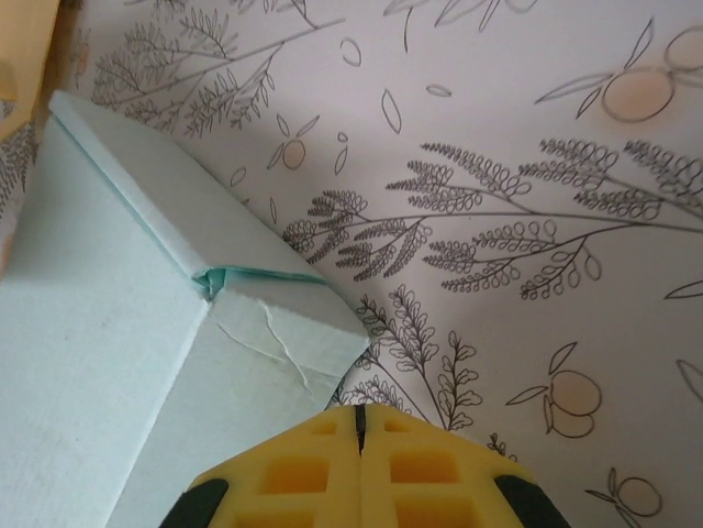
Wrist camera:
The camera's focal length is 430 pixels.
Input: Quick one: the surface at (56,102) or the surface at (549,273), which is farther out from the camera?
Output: The surface at (56,102).
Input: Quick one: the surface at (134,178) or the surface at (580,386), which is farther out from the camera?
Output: The surface at (134,178).
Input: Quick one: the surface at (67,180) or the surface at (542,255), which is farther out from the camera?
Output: The surface at (67,180).
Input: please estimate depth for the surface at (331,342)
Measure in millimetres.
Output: 103 mm.
